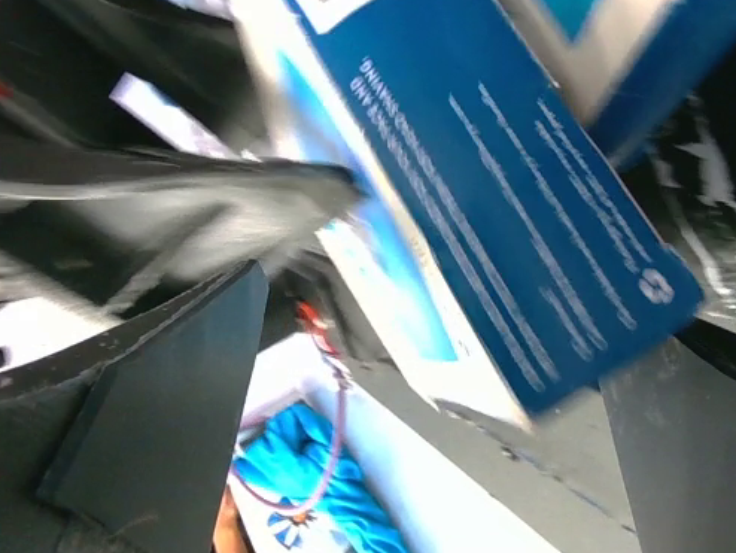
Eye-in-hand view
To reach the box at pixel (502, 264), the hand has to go right.
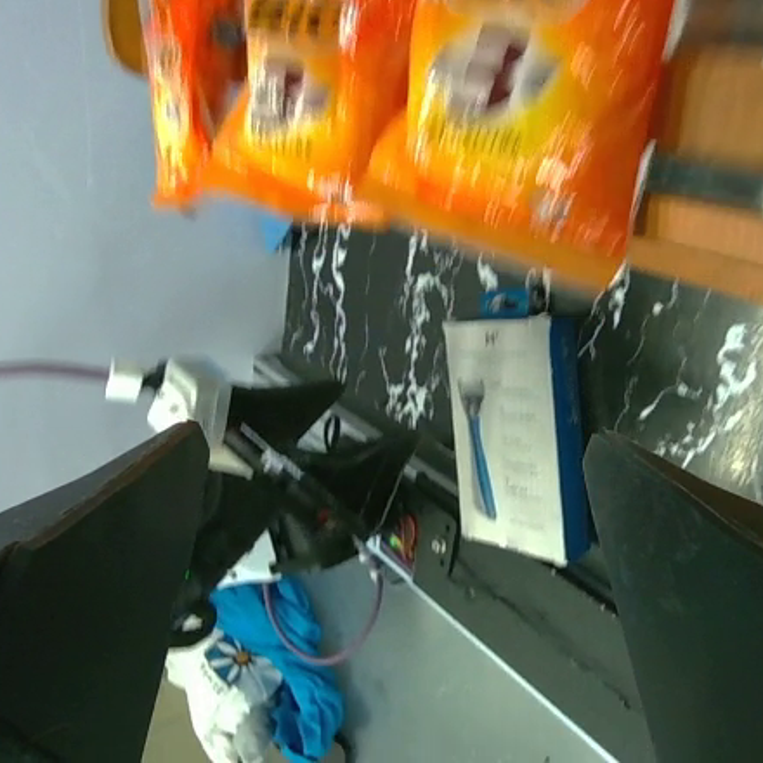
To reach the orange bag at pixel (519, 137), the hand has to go right.
